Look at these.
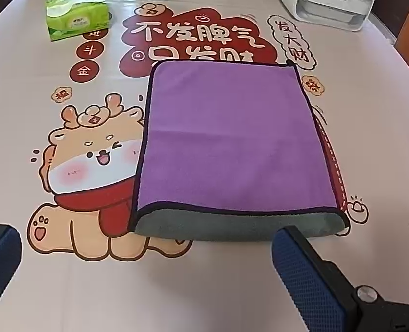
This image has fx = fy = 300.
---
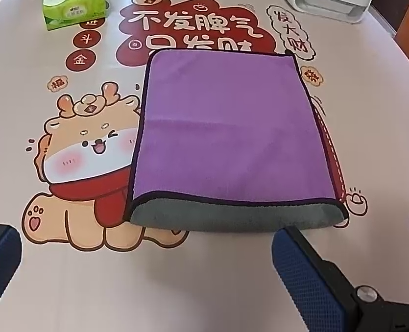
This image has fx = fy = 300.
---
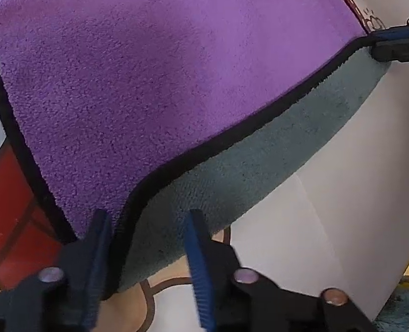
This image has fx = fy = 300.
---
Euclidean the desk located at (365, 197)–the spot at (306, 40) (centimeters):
12.4
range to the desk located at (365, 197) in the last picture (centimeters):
20.8
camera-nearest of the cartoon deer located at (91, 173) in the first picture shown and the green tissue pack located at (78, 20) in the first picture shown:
cartoon deer
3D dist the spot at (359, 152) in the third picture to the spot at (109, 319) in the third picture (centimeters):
20.0
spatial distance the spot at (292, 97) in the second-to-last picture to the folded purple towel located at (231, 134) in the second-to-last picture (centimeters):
15.3
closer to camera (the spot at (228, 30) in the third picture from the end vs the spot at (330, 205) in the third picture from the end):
spot at (330, 205) in the third picture from the end
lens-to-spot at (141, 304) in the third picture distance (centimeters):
13.6
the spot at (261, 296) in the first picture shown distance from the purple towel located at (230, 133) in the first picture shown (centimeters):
24.0
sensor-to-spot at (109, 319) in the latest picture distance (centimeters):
12.9
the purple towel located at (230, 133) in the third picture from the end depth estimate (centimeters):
45.9
